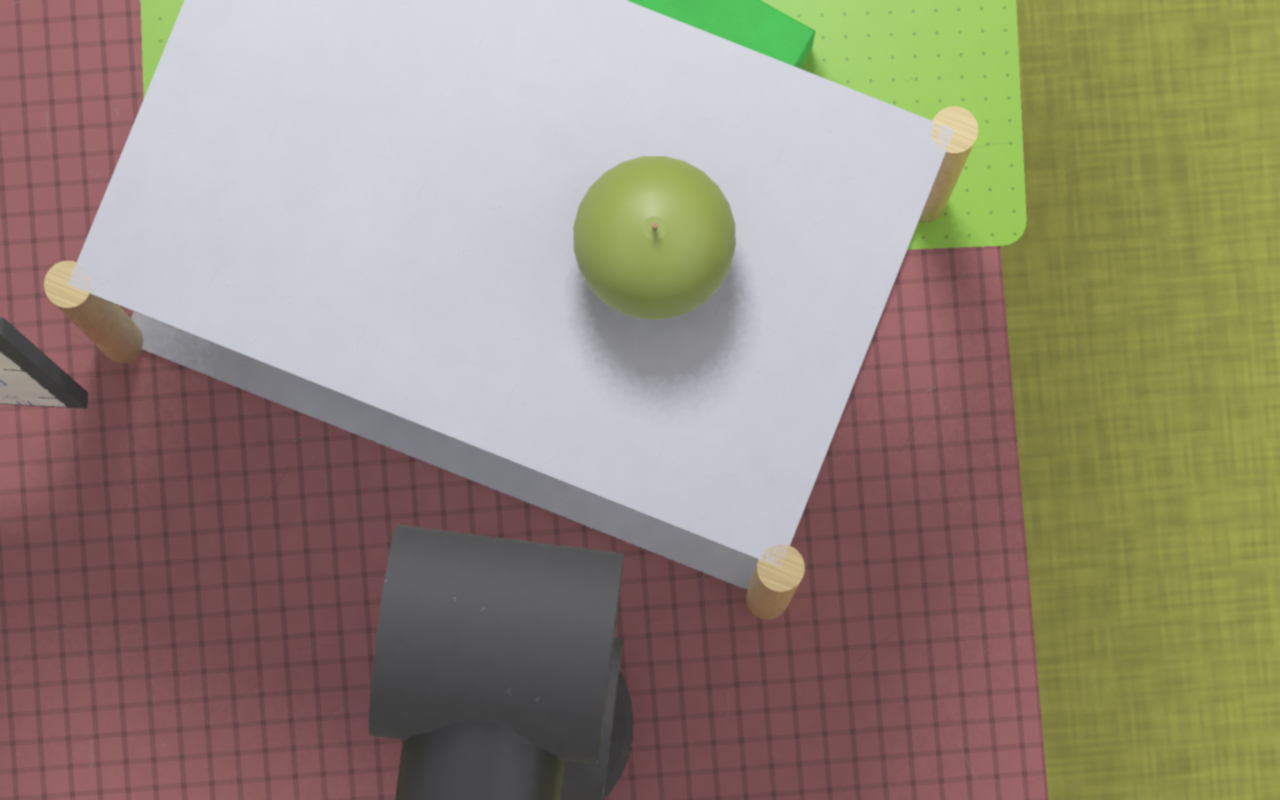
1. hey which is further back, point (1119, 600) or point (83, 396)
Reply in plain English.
Depth comparison of point (1119, 600) and point (83, 396): the farther is point (1119, 600).
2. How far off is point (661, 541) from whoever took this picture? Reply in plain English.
From where the picture was taken, point (661, 541) is about 2.55 meters away.
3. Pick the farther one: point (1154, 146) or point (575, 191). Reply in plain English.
Of point (1154, 146) and point (575, 191), the more distant from the viewpoint is point (1154, 146).
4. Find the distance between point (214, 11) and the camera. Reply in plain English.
The depth of point (214, 11) is 2.33 meters.
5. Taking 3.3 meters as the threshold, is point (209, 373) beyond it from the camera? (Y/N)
N
